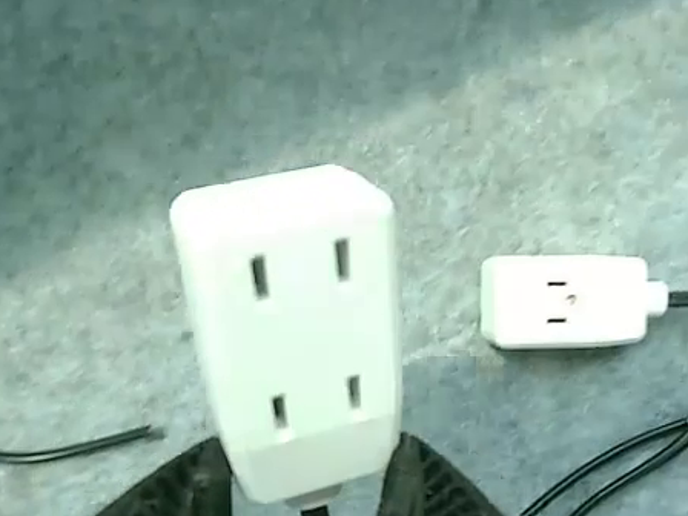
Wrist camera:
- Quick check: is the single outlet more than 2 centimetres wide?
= Yes.
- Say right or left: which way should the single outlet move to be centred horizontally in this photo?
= left
